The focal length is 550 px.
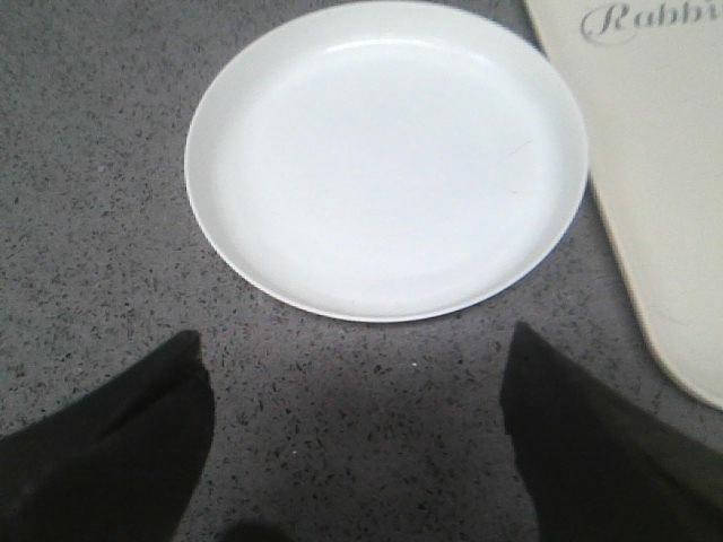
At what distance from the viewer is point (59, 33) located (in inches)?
13.43

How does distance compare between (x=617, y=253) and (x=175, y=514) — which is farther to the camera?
(x=617, y=253)

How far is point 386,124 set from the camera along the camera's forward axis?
0.944 ft

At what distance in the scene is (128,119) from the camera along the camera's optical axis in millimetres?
303

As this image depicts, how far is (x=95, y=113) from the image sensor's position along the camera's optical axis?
306 mm

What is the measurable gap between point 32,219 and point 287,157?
0.421 feet

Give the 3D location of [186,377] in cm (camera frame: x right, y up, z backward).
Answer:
(-3.1, -2.3, -9.8)

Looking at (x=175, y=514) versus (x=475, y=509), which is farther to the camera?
(x=475, y=509)

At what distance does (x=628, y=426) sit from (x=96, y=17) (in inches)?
14.73

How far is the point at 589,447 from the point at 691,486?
0.062 feet

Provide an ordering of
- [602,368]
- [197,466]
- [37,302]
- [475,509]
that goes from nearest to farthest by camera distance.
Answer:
1. [197,466]
2. [475,509]
3. [602,368]
4. [37,302]

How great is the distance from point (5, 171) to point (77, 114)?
47mm

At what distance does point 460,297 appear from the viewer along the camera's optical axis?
0.758ft

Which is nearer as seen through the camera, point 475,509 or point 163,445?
point 163,445

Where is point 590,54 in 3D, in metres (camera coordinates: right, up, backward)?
(0.121, 0.102, -0.297)

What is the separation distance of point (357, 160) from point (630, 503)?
221 millimetres

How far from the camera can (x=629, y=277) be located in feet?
0.738

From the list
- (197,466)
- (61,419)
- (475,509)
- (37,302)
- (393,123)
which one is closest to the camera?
(61,419)

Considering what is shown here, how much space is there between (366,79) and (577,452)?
9.91 inches

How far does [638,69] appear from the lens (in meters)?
0.287

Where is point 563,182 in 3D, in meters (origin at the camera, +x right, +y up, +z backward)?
(0.090, 0.029, -0.250)

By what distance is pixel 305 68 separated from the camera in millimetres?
306

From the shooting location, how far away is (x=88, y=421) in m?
0.077
